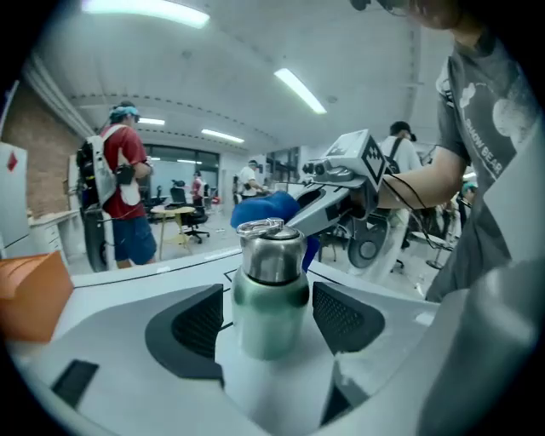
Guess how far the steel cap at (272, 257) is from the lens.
7.1 cm

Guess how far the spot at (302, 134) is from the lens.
356.1 cm

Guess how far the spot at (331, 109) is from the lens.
212.3 cm

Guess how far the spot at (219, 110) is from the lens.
237.8 cm

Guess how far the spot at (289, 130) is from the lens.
339.4 cm

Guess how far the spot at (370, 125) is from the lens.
229.4 cm

